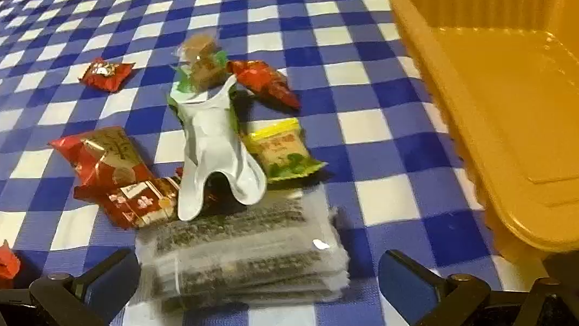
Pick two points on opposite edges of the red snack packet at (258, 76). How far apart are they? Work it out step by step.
Real span ≈ 5.0 cm
Opposite edges: (235, 60), (300, 106)
Apparent span = sqrt((300 - 235)^2 + (106 - 60)^2) = 80 px
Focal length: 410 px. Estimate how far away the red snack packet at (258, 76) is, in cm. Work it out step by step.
Depth = focal length * real span / apparent span = 410 * 5.0 / 80 = 25.6 cm
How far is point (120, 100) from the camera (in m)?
0.29
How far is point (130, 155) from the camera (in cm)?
21.1
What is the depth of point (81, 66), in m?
0.34
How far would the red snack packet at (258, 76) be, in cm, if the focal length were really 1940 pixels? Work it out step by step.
Depth = focal length * real span / apparent span = 1940 * 5.0 / 80 = 121.2 cm
